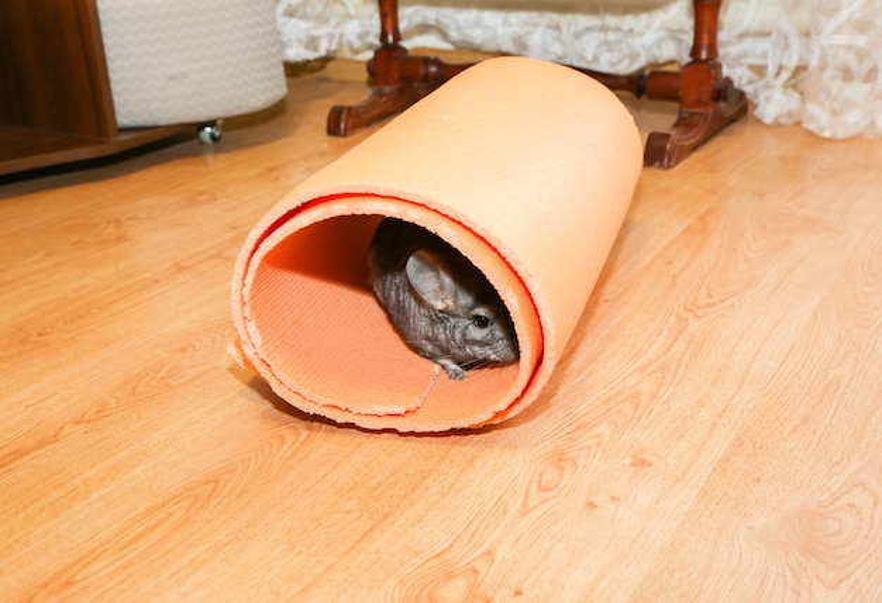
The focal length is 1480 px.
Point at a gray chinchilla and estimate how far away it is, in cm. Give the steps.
Pixel: (438, 299)
Endpoints: (376, 228), (499, 364)
Size in the image = √((499 − 376)² + (364 − 228)²) = 183 px
Real size ≈ 16.1 cm
Depth = focal length × real size ÷ size in the image = 1480 × 16.1 ÷ 183 = 130.2 cm
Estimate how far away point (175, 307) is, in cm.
148.1
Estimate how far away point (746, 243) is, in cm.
160.9
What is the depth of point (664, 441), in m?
1.207
